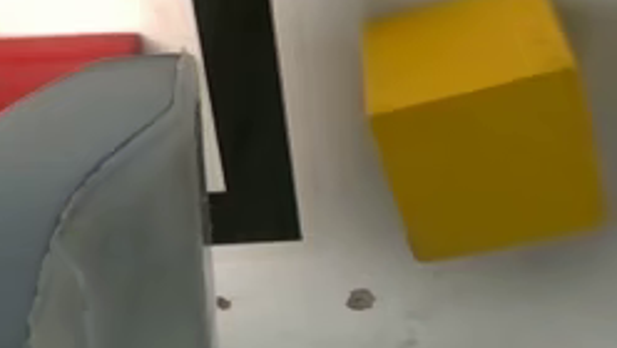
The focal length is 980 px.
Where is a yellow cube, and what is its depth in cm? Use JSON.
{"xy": [478, 115], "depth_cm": 18.6}
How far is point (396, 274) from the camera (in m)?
0.26
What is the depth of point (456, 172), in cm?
19.3
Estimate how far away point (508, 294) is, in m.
0.26
